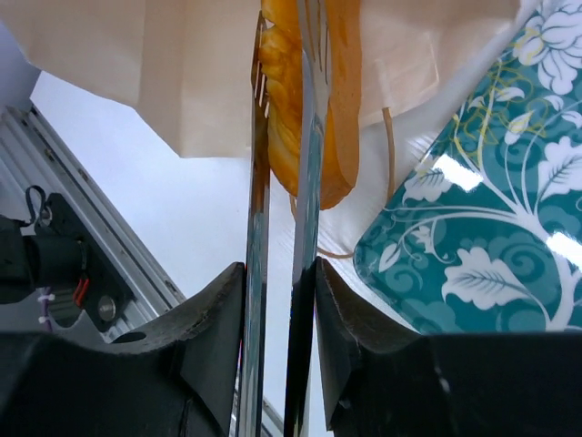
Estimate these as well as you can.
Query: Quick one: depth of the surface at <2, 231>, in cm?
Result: I'd say 35.2cm.
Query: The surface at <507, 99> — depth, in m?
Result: That's 0.248m.
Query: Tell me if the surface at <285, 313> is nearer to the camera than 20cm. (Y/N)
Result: N
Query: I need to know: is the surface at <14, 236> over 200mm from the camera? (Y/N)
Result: Y
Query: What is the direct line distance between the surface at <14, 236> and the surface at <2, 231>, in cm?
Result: approx 1.1cm
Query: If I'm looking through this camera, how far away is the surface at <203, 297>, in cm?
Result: It's roughly 10.2cm from the lens.
